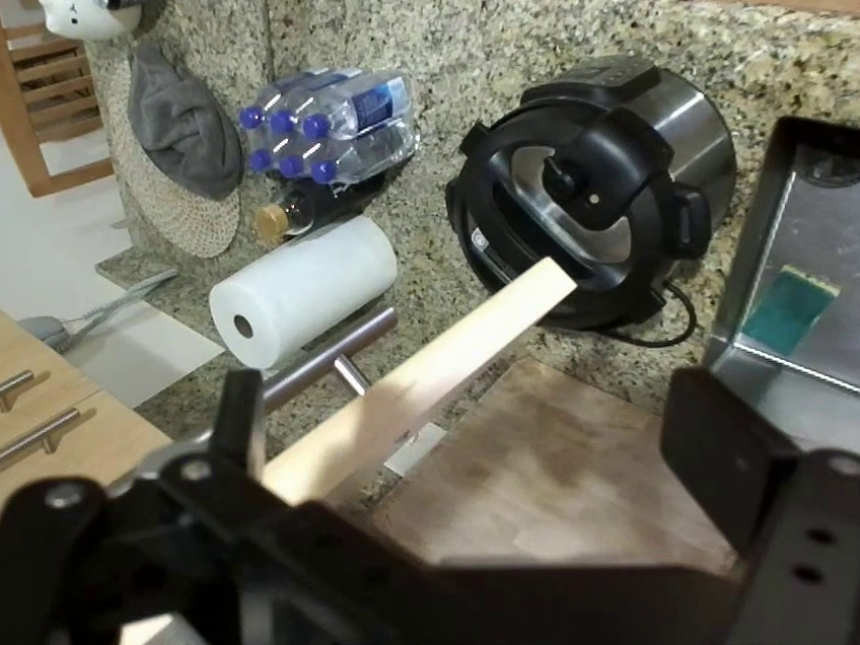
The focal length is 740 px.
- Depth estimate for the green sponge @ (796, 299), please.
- 983 mm
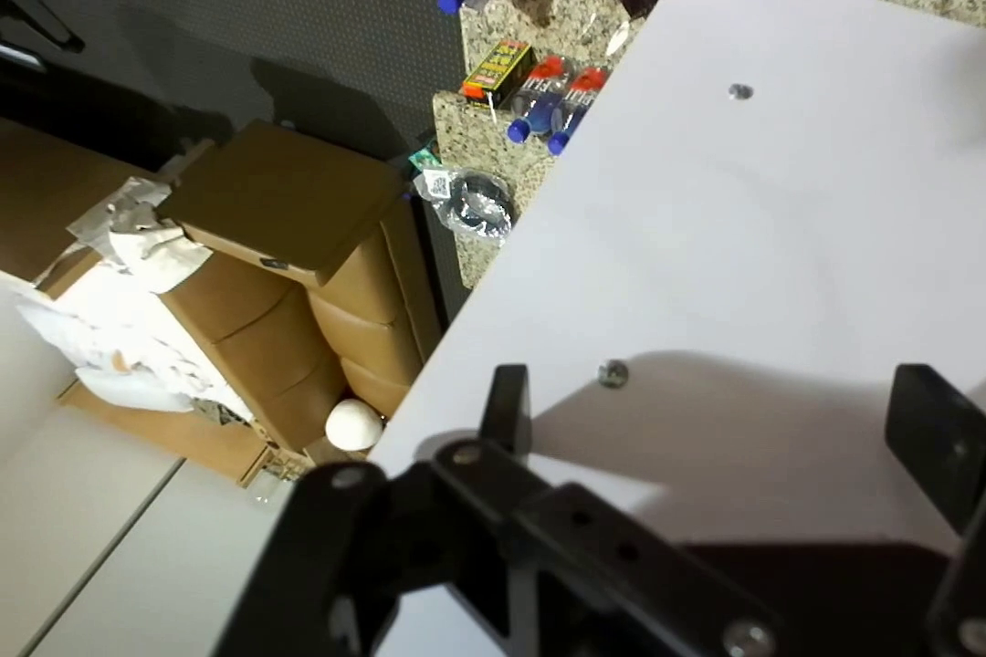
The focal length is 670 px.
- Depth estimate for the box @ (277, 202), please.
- 2470 mm
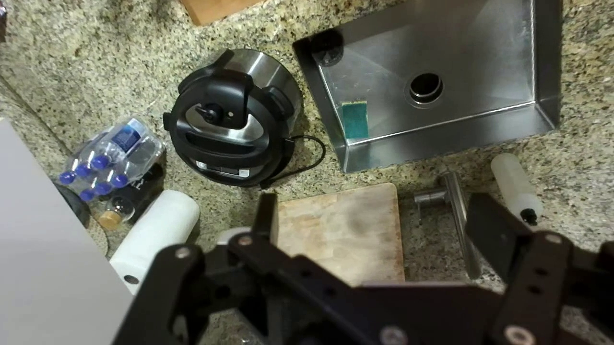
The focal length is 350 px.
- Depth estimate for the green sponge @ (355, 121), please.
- 1036 mm
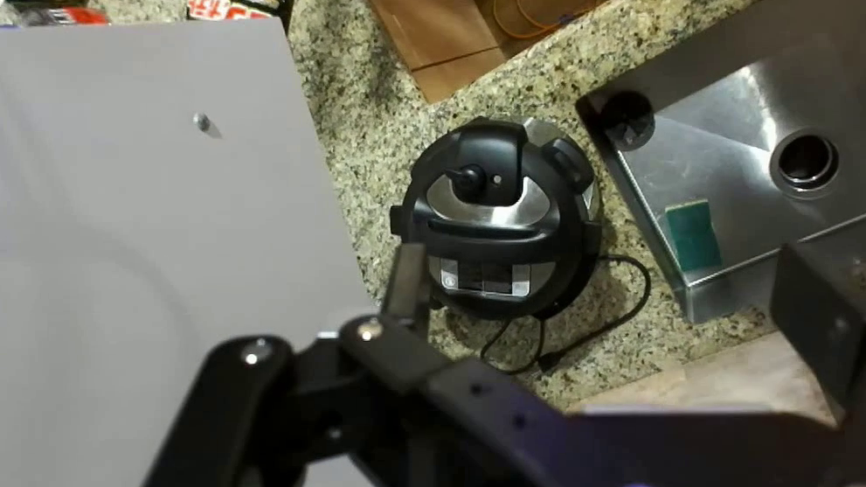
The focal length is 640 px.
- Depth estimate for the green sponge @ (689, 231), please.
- 1085 mm
